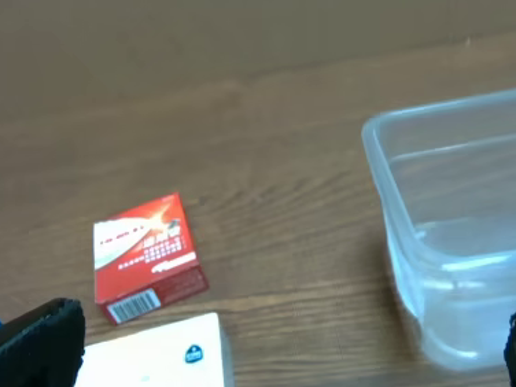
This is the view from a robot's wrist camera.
Any idea how wide the red box at (147,265) is?
2.8 inches
How far are the white Hansaplast box at (159,371) and the red box at (147,265) from each other?
3.6 inches
Find the depth of the white Hansaplast box at (159,371).
9.3 inches
